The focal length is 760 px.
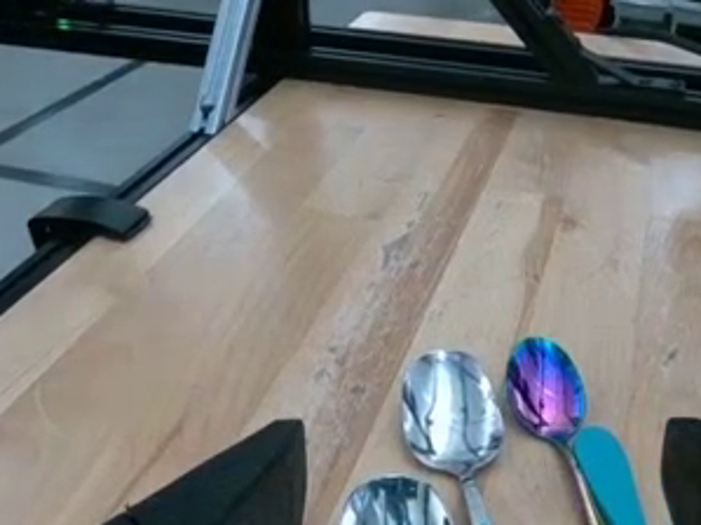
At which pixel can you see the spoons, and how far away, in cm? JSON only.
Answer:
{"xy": [453, 420], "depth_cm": 26.4}

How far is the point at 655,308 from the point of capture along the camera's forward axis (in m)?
0.34

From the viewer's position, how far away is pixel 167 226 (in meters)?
0.42

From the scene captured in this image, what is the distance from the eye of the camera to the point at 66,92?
9.408 ft

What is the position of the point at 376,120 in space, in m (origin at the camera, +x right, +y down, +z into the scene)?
(0.019, -0.097, 0.529)

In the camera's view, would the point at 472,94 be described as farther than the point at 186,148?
Yes

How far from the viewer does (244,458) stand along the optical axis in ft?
0.29

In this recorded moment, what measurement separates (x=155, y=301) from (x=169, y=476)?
4.33 inches

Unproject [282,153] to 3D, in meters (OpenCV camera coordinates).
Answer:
(-0.042, -0.068, 0.489)

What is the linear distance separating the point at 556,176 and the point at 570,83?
0.346ft

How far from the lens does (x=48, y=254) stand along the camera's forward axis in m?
0.40

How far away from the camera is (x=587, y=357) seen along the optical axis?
316 millimetres

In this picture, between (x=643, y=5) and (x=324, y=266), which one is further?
(x=643, y=5)

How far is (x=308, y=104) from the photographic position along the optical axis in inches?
21.82

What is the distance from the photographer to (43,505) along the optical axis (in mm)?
262

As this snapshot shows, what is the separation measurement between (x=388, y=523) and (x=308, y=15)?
451 millimetres

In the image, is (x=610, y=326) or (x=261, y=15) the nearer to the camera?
(x=610, y=326)

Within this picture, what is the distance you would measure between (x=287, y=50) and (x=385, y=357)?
0.34 meters
